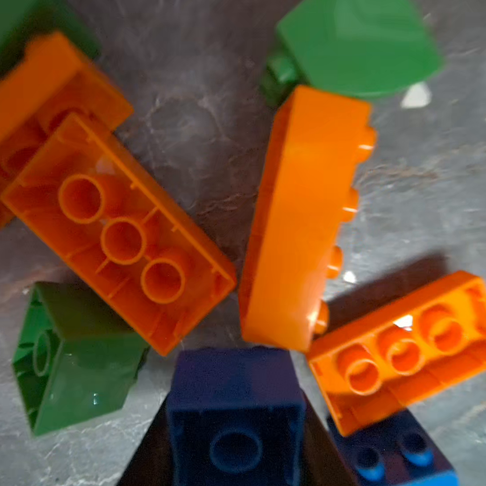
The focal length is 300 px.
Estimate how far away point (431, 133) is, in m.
0.11
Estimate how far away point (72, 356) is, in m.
0.09
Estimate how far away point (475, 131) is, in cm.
10.6
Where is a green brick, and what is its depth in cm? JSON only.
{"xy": [79, 358], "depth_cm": 8.8}
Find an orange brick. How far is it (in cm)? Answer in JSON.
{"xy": [426, 342], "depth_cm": 10.8}
